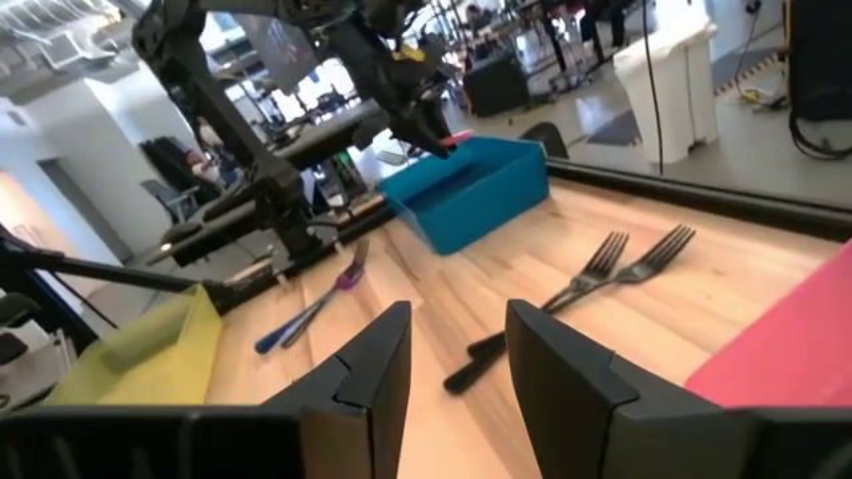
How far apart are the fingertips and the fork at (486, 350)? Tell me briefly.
Distance from the claw tips to the fork at (486, 350) is estimated at 25.6 cm.
